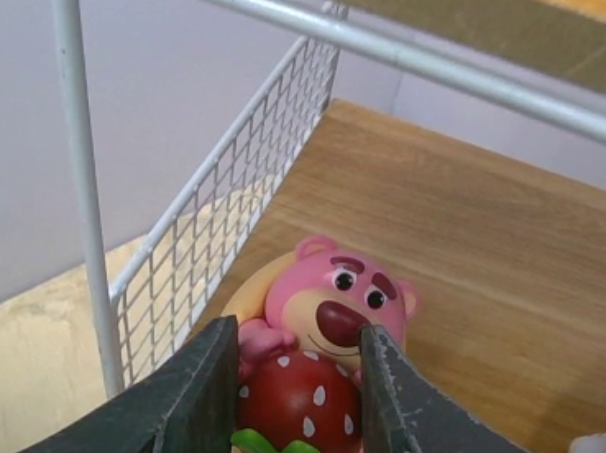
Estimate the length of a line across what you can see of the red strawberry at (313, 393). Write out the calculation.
Physical size ≈ 1.9 cm
Edges: (288, 443), (330, 360)
Size in the image = √((330 − 288)² + (443 − 360)²) = 93 px
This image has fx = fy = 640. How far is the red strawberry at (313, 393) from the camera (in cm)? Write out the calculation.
Distance from the camera = focal length × physical size ÷ size in the image = 640 × 1.9 ÷ 93 = 13.1 cm
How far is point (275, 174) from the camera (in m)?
0.274
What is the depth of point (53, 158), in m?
0.442
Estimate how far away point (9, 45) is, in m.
0.368
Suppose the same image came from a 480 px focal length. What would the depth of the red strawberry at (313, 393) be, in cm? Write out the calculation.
Distance from the camera = focal length × physical size ÷ size in the image = 480 × 1.9 ÷ 93 = 9.8 cm
